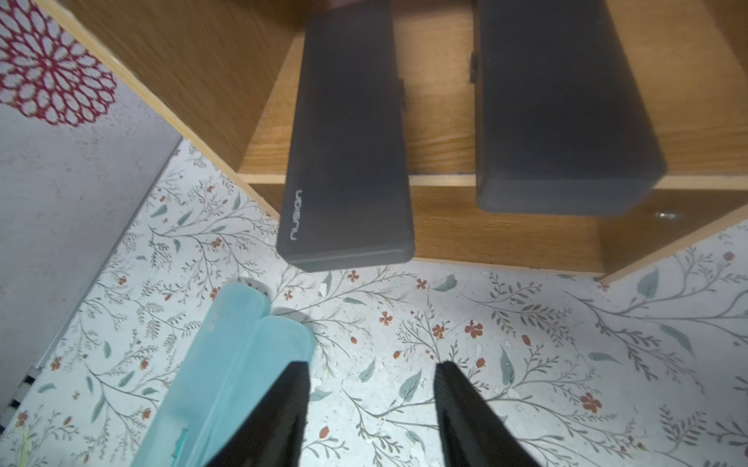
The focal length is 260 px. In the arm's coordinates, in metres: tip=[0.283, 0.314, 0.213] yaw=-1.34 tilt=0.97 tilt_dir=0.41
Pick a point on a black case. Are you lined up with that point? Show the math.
Black case: pixel (346, 216)
Spot straight below the gripper: (421, 378)
Error right in the picture ≈ -0.015 m
Error up in the picture ≈ 0.068 m
Picture right, in the arm's axes = (cos(yaw), sin(yaw)) = (cos(-1.34), sin(-1.34)) = (0.229, -0.973)
Picture up, in the arm's axes = (-sin(yaw), cos(yaw)) = (0.973, 0.229)
Move = error right · picture right + error up · picture up = -0.015 · (0.229, -0.973) + 0.068 · (0.973, 0.229) = (0.063, 0.030) m
Goal = tip + move = (0.283, 0.314) + (0.063, 0.030) = (0.346, 0.344) m
Distance to move = √(0.063² + 0.030²) = 0.070 m
Lined up (within 0.02 m)? 0.070 ≥ 0.02, so no
